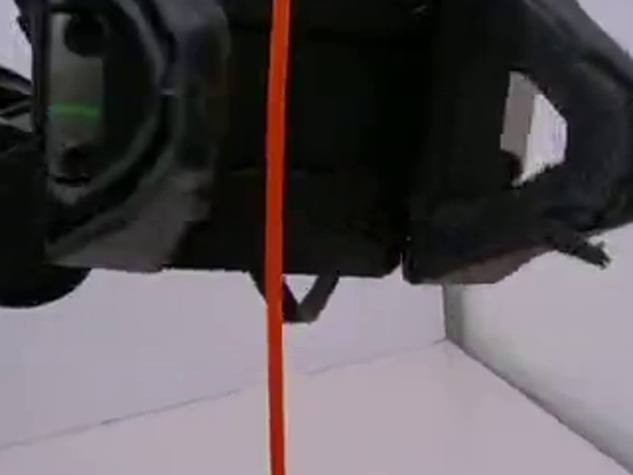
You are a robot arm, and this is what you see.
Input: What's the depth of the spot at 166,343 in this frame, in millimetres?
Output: Estimated at 856 millimetres.
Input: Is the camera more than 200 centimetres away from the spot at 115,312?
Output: No.
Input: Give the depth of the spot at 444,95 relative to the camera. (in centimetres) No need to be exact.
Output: Close to 15 centimetres.
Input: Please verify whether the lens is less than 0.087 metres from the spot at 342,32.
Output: No.
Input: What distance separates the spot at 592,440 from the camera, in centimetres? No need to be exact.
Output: The depth is 77 centimetres.
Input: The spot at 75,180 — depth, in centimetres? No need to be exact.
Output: Maybe 13 centimetres.
